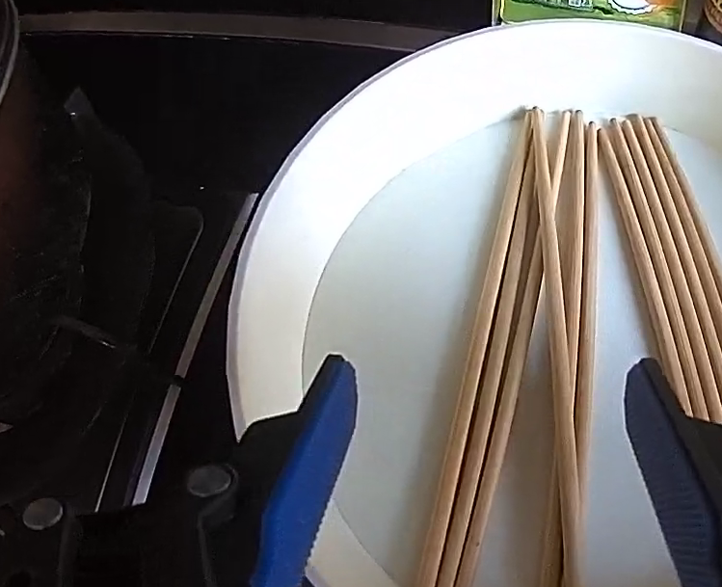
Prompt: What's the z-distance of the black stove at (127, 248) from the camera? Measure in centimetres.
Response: 26.0 cm

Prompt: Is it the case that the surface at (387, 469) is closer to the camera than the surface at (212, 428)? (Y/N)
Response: Y

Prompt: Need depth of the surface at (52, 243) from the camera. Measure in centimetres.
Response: 22.5 cm

